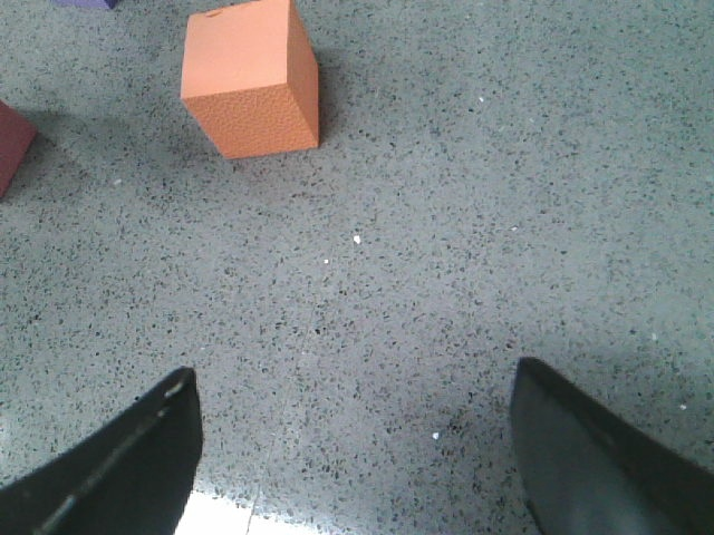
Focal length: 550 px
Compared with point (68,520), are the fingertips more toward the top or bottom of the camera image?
top

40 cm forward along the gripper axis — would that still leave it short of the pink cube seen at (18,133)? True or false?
false

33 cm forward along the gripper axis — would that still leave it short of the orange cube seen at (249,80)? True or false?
false

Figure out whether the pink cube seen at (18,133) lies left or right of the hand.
left

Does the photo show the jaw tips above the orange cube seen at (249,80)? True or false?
false

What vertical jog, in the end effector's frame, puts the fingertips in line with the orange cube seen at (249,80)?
5.5 cm up

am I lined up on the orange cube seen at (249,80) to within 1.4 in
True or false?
false

